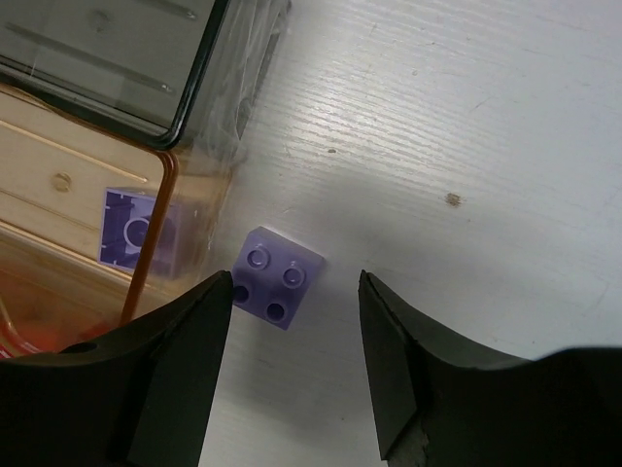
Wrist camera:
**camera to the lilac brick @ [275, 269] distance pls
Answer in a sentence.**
The lilac brick @ [275, 269] sits about 0.155 m away.

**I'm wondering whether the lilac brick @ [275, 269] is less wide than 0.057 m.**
yes

